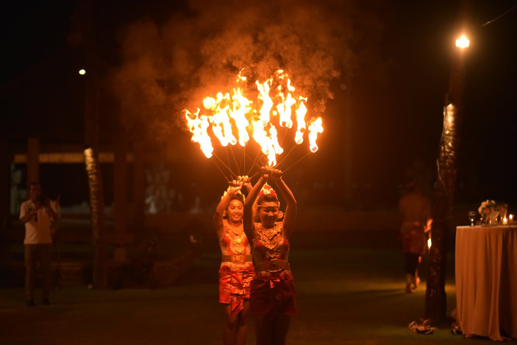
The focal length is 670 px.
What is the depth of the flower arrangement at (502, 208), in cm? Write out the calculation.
Edge pixels: (501, 202), (501, 217)
Physical size ≈ 20.6 cm
Size in pixels = 217 − 202 = 15 px
Distance = focal length × physical size / size in pixels = 670 × 20.6 / 15 = 920.1 cm
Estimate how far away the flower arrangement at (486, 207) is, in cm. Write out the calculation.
Edge pixels: (478, 207), (494, 207)
Physical size ≈ 21.1 cm
Size in pixels = 494 − 478 = 16 px
Distance = focal length × physical size / size in pixels = 670 × 21.1 / 16 = 883.6 cm
